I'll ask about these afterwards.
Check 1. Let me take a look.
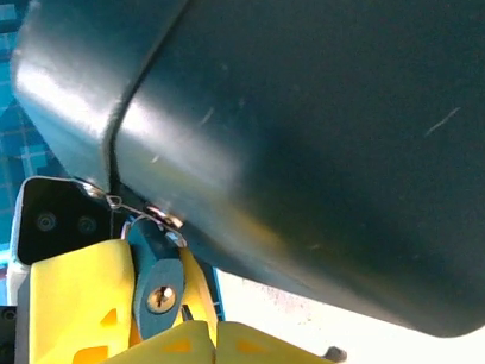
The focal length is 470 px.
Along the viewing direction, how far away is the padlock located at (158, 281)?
4.6 inches
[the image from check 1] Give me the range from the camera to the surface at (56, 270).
5.1 inches
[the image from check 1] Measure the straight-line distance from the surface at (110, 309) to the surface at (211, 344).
1.9 inches
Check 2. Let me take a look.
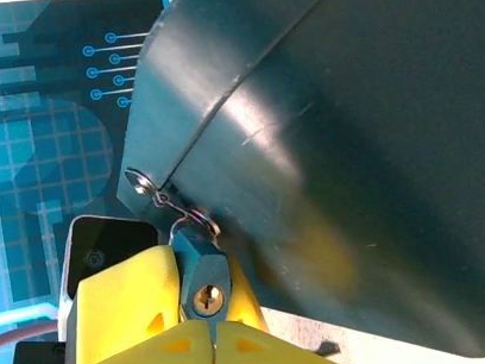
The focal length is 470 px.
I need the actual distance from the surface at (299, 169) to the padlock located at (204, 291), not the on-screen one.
2.4 inches
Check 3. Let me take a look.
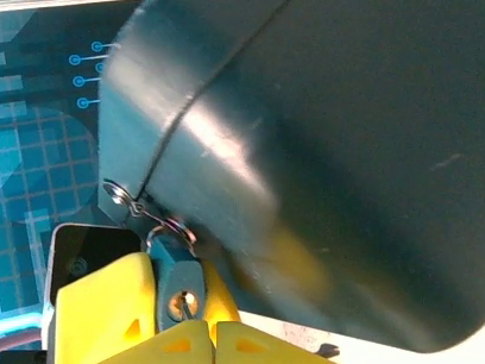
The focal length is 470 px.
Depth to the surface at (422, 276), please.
2.9 inches
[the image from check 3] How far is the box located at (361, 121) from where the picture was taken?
2.9 inches
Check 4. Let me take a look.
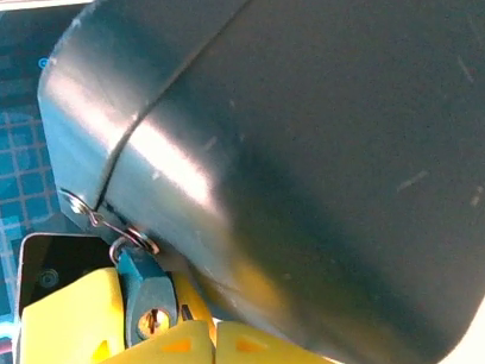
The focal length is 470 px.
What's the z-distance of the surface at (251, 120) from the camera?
2.7 inches
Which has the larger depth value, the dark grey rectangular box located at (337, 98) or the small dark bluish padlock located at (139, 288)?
the small dark bluish padlock
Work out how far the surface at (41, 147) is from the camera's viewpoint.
26.9 inches
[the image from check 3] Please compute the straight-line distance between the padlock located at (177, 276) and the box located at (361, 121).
2.6 inches
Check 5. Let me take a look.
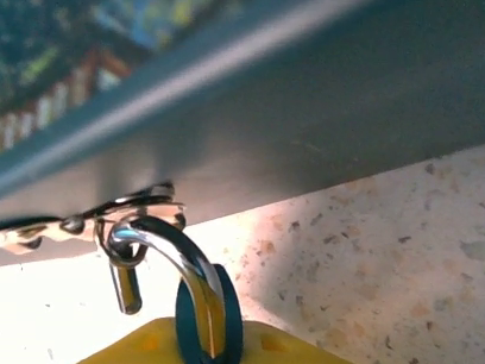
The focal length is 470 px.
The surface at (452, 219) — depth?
3.4 inches
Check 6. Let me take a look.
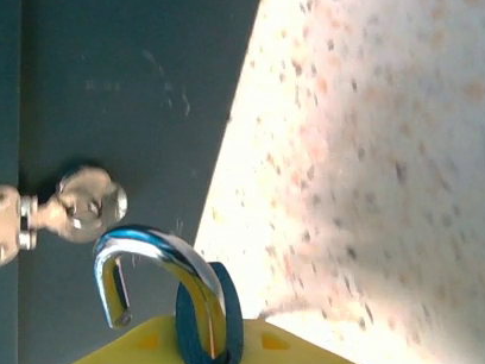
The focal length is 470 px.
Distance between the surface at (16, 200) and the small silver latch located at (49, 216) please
0.4 inches
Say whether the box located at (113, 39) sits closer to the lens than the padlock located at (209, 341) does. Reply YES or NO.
NO
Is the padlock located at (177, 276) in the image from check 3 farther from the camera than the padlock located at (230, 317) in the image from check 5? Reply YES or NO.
YES
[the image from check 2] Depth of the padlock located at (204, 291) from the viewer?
4.7 inches
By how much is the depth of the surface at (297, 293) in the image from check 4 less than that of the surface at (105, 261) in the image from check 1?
1.9 inches
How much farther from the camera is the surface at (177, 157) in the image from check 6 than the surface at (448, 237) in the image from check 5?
1.7 inches
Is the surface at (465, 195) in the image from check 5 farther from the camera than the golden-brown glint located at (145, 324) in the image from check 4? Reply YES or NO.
NO
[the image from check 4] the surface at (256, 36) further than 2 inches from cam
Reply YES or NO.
YES
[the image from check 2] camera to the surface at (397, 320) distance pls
3.2 inches
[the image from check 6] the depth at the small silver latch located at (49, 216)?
4.4 inches
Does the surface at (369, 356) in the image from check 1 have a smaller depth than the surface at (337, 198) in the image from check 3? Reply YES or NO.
NO
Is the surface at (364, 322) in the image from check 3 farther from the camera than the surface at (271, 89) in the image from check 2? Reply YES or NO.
YES
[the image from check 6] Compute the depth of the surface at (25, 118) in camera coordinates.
3.8 inches
